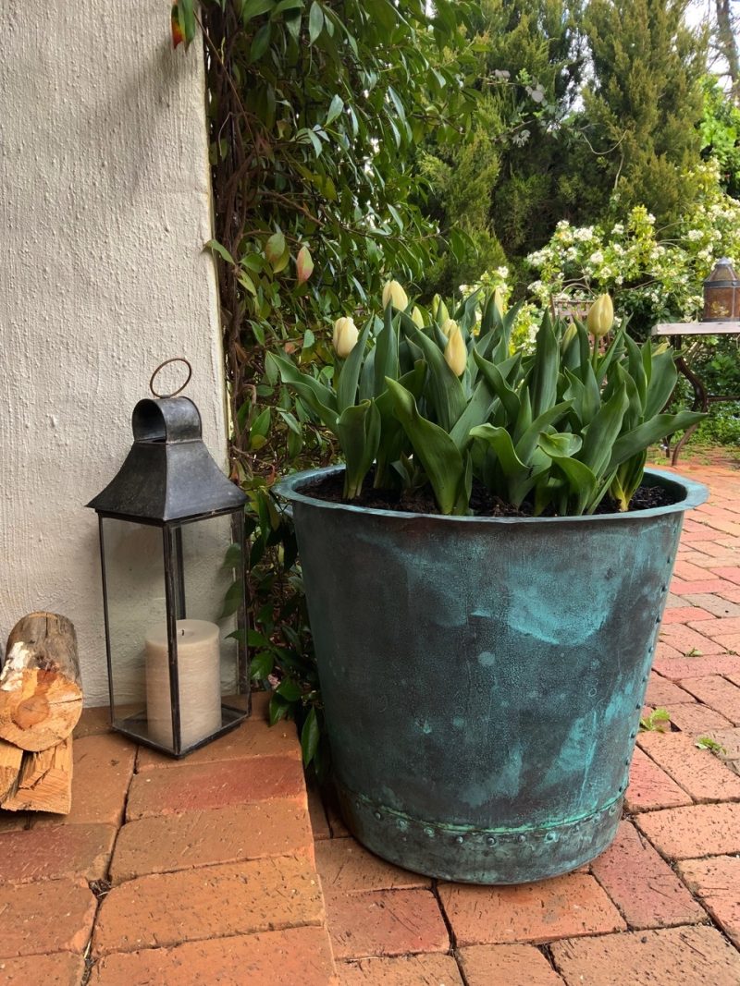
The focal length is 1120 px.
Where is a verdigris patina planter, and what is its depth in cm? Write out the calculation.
Position in the image: (485, 675)
Edges: (475, 882), (490, 517)
Size in pixels = √((490 − 475)² + (882 − 517)²) = 365 px
Real size ≈ 45.3 cm
Depth = focal length × real size / size in pixels = 1120 × 45.3 / 365 = 139.0 cm
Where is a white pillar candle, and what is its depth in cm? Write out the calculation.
Position in the image: (190, 681)
Edges: (182, 748), (188, 619)
Size in pixels = √((188 − 182)² + (748 − 619)²) = 129 px
Real size ≈ 17.7 cm
Depth = focal length × real size / size in pixels = 1120 × 17.7 / 129 = 153.7 cm
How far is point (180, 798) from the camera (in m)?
1.421
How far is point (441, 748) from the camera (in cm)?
139.7
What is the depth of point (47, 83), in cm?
150.4
